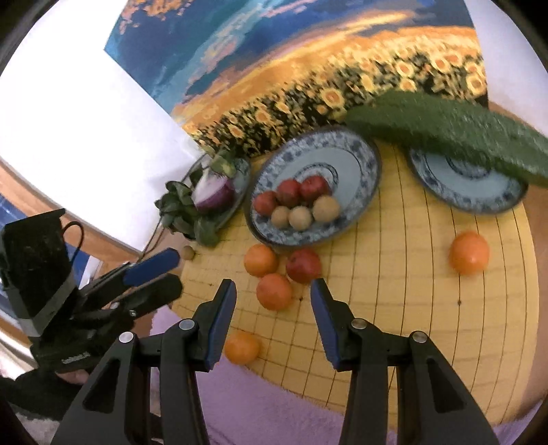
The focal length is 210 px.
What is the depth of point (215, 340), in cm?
7.2
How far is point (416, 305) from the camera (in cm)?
12.6
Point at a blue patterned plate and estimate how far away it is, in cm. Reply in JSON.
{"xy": [335, 153], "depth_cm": 24.0}
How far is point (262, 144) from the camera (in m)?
0.336
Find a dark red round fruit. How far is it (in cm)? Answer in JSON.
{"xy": [265, 203], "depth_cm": 23.5}
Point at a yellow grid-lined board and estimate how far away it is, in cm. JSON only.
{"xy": [387, 266], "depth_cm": 15.5}
